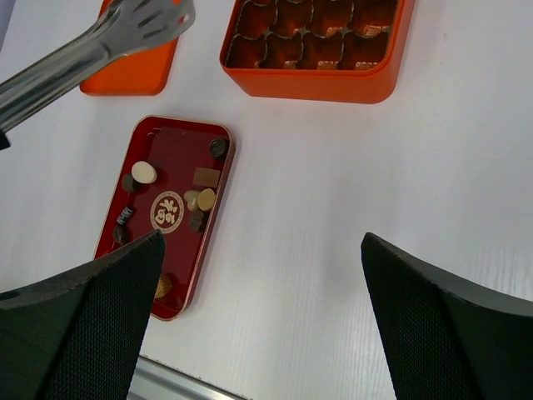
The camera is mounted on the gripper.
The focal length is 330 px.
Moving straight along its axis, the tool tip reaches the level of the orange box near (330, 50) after 26 cm.
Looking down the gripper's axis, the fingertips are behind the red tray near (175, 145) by 25 cm.
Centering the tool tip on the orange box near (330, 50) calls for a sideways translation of 7 cm to the right.
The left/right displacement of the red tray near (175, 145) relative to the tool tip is 12 cm to the left.
